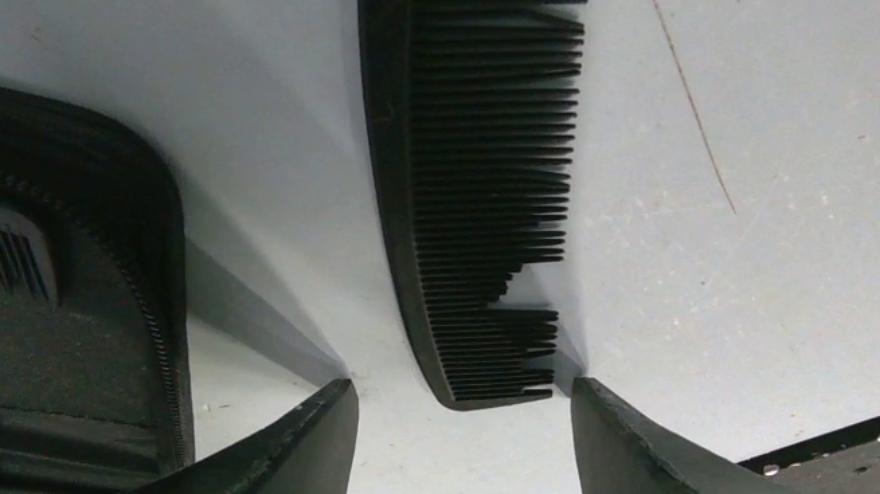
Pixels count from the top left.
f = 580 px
> If the hand keeps moving straight where it points, how far until the fingertips are level with the black comb at [469, 55]? Give it in millimeters. Roughly is fine.
10 mm
> Is the black case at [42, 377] positioned to the left or right of the gripper in this frame?
a) right b) left
b
> I need to line up with the black comb at [469, 55]. How far sideways? Give it in millimeters. Roughly is fine.
right: 2 mm
